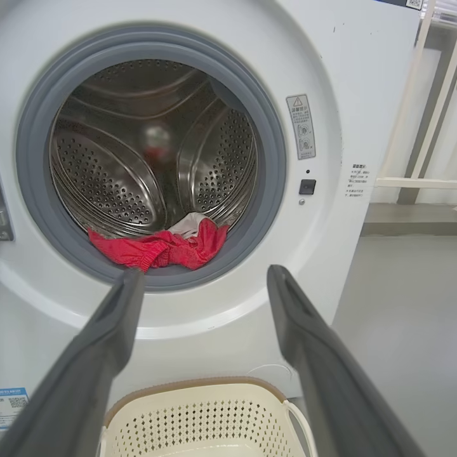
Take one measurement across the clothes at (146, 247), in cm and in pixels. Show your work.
True size ≈ 19.5 cm
Edges: (101, 252), (225, 240)
Size in the image = √((225 - 101)² + (252 - 240)²) = 125 px
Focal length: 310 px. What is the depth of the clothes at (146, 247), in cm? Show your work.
Distance from the camera = focal length · true size / size in the image = 310 · 19.5 / 125 = 48.4 cm
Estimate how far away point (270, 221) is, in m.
0.455
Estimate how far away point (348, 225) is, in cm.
46.2
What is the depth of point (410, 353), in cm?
81.6
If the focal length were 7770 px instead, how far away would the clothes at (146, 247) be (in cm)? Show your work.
Distance from the camera = focal length · true size / size in the image = 7770 · 19.5 / 125 = 1212.1 cm
